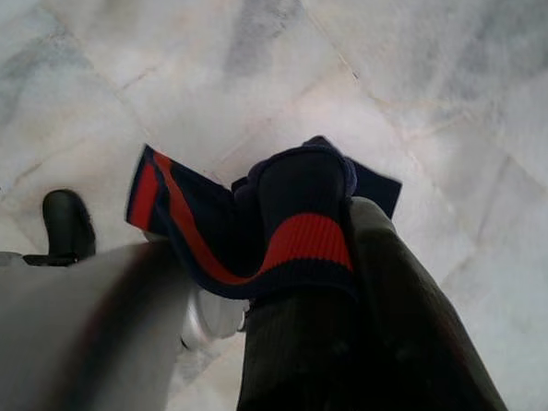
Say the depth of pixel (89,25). ~588 mm
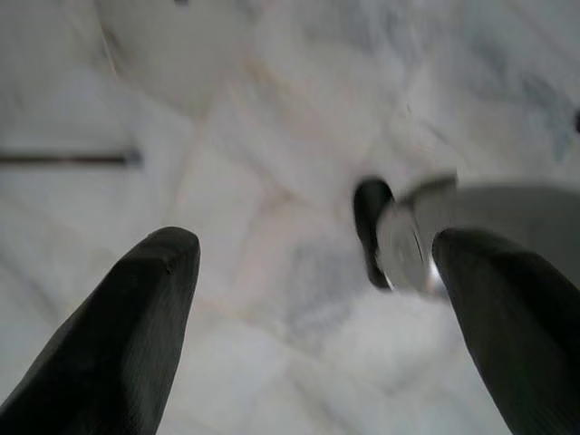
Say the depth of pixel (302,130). ~621 mm
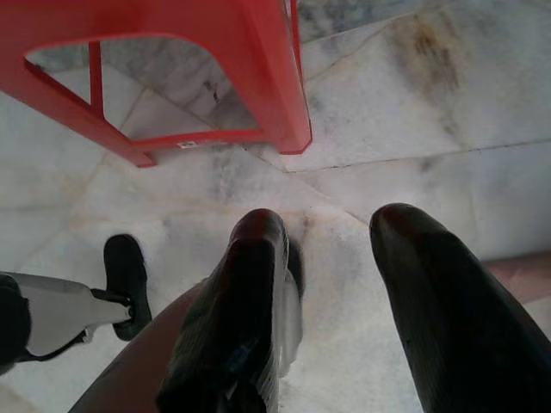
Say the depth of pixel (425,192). ~595 mm
